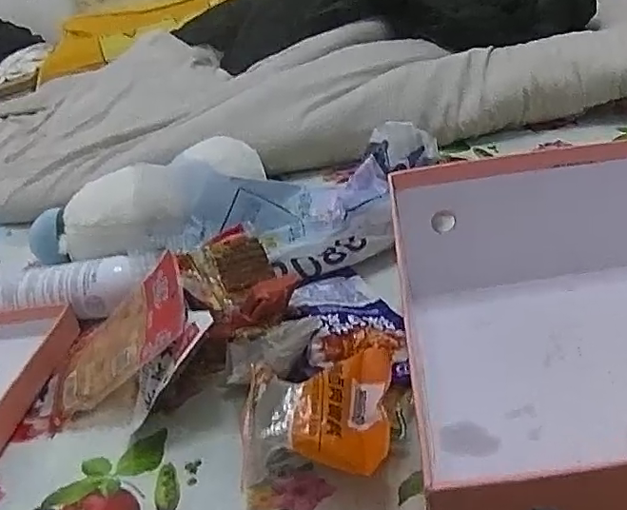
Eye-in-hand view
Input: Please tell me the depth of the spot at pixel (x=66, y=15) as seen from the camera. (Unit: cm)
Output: It's roughly 224.7 centimetres from the lens.
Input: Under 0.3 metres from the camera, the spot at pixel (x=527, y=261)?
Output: No
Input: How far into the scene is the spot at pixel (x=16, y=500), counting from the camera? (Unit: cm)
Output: Depth: 47.9 centimetres.
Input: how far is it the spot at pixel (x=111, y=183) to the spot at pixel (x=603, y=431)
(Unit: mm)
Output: Estimated: 522 millimetres.
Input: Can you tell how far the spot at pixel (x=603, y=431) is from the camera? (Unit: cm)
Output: It's 42.8 centimetres away.
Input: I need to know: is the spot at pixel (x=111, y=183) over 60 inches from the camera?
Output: No
